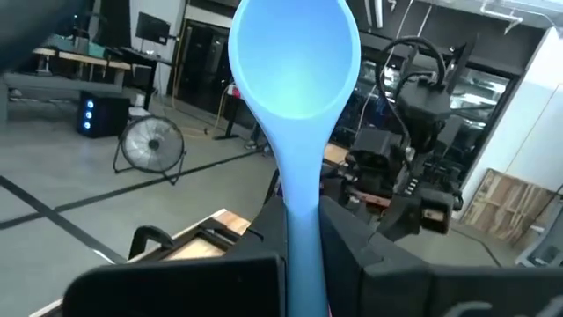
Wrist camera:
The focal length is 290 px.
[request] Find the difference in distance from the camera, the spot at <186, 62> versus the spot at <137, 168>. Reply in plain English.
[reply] With the spot at <137, 168> set to zero depth, the spot at <186, 62> sits at 2.40 meters.
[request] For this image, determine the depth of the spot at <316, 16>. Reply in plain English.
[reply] Along the camera's viewing axis, the spot at <316, 16> is 0.12 meters out.
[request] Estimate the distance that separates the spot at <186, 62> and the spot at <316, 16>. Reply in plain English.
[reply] The straight-line distance between the spot at <186, 62> and the spot at <316, 16> is 5.60 meters.
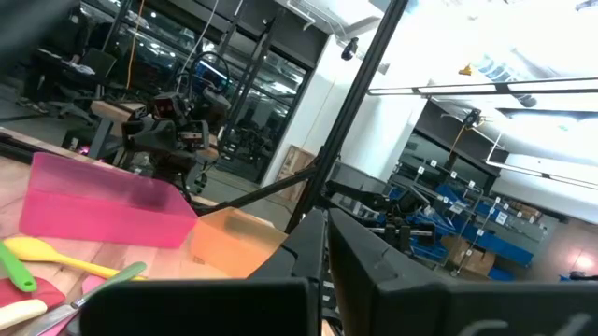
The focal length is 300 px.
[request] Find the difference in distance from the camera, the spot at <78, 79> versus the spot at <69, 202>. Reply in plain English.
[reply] With the spot at <69, 202> set to zero depth, the spot at <78, 79> sits at 3.24 meters.
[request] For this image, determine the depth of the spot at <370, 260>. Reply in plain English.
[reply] Along the camera's viewing axis, the spot at <370, 260> is 0.07 meters out.
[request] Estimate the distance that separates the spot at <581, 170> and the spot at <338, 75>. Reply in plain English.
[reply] The straight-line distance between the spot at <581, 170> and the spot at <338, 75> is 3.83 meters.
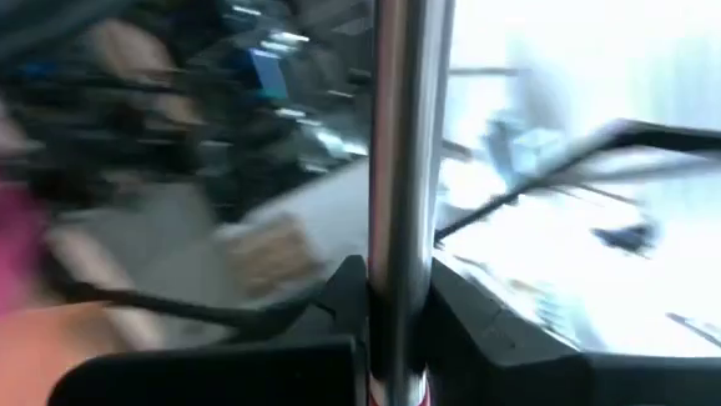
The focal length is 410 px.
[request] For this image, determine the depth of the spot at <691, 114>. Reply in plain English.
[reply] Along the camera's viewing axis, the spot at <691, 114> is 1.49 meters out.
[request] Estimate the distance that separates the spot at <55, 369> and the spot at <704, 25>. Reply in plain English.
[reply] The straight-line distance between the spot at <55, 369> and the spot at <704, 25> is 1.92 meters.
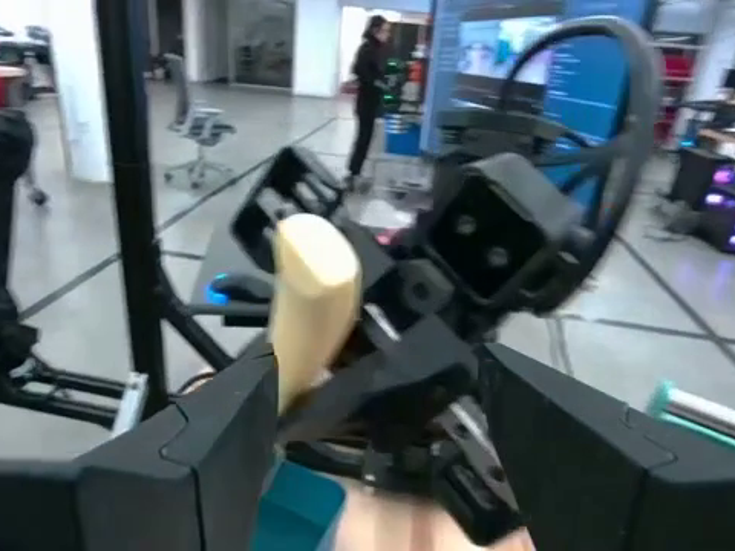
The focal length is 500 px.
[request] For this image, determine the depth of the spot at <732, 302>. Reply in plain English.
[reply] Along the camera's viewing axis, the spot at <732, 302> is 3.39 meters out.
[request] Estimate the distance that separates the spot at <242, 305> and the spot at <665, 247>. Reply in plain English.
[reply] The straight-line distance between the spot at <242, 305> and the spot at <665, 247> is 4.35 meters.
